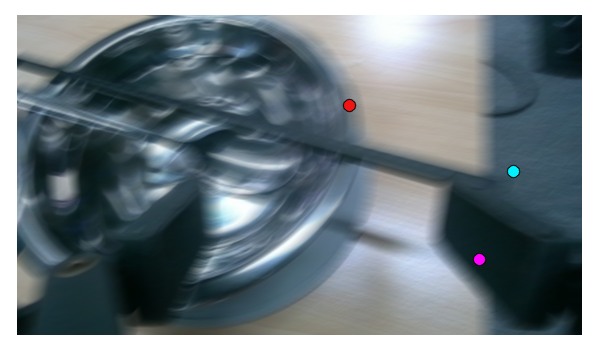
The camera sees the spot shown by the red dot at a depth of 12 cm.
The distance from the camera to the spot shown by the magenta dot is 7 cm.
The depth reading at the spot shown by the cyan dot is 84 cm.
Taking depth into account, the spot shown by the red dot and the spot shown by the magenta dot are 7 cm apart.
